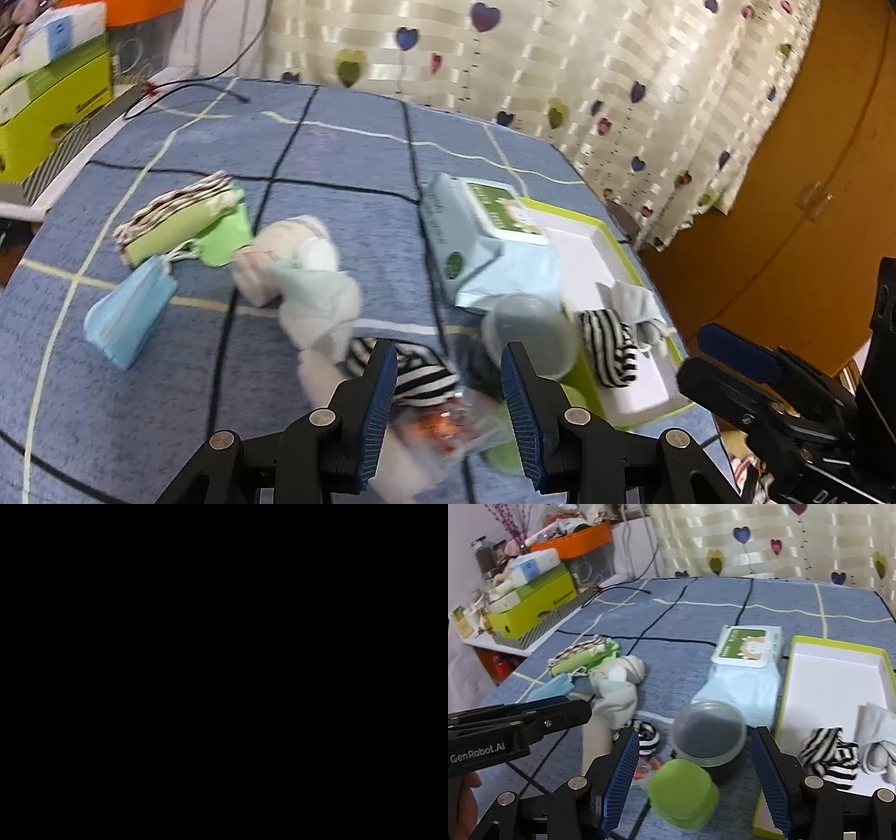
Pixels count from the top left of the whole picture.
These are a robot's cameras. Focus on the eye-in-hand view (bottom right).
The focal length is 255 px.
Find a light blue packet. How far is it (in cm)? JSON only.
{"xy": [744, 686], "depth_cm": 26.4}
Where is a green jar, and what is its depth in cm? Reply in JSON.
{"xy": [685, 793], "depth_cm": 18.2}
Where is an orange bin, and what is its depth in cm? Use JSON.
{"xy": [577, 545], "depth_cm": 67.4}
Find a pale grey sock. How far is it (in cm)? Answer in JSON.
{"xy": [881, 742], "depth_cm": 19.3}
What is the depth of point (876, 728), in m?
0.205
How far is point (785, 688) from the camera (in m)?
0.289
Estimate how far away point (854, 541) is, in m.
0.514
